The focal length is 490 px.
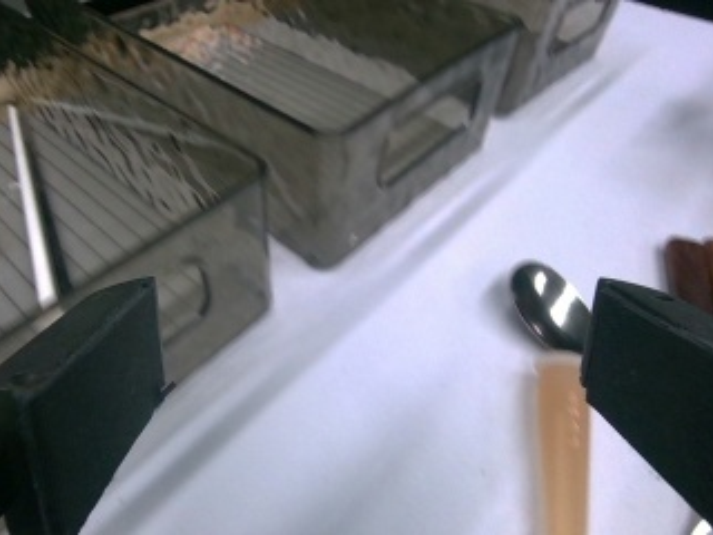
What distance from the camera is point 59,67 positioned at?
0.766 feet

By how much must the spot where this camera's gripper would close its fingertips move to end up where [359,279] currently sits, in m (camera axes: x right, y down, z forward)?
(-0.001, -0.002, 0.117)

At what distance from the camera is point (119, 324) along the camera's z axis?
0.075 m

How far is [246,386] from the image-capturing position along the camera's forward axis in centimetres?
19.0

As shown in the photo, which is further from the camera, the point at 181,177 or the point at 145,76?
the point at 145,76

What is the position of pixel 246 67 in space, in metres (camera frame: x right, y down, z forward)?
(-0.082, -0.148, 0.354)

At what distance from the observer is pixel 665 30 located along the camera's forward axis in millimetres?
448

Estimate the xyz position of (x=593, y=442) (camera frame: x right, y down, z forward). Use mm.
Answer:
(90, 67, 189)

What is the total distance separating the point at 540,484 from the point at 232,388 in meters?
0.119

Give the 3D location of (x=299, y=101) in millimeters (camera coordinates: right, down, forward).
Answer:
(-39, -114, 329)

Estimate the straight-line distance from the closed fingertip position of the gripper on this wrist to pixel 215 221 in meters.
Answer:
0.065

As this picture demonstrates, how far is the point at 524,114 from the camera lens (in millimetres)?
340

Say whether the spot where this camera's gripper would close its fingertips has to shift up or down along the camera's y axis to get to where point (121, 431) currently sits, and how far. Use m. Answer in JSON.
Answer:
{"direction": "down", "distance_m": 0.019}

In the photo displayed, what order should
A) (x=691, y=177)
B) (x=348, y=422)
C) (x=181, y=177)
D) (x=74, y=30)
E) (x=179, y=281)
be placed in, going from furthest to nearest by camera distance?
(x=691, y=177), (x=74, y=30), (x=181, y=177), (x=348, y=422), (x=179, y=281)

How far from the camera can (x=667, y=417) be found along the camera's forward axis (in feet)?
0.251

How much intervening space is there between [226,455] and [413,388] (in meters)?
0.077

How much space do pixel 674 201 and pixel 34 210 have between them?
355mm

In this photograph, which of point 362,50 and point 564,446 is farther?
point 362,50

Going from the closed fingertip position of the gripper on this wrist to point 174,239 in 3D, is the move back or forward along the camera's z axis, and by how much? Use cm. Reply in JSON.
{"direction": "forward", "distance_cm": 2.7}

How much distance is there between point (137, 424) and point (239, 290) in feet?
0.349

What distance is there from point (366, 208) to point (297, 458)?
0.370ft

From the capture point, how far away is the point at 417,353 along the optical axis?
20.8 cm

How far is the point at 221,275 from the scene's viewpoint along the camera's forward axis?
0.170 m

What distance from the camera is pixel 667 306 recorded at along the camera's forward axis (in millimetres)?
82

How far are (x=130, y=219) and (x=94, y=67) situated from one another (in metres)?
0.074

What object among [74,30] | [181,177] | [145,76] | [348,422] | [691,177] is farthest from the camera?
[691,177]
